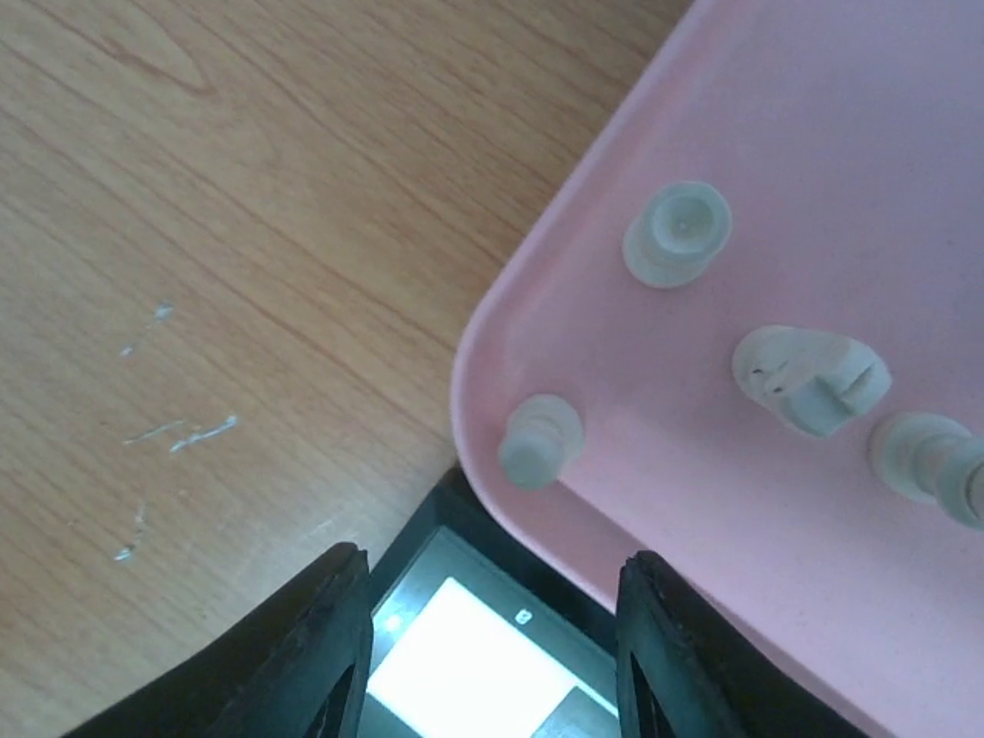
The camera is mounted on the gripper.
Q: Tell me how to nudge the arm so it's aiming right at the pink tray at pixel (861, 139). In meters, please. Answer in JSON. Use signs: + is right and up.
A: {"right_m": 0.068, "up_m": 0.062}
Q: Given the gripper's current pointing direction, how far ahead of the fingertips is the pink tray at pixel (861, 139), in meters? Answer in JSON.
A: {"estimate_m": 0.051}
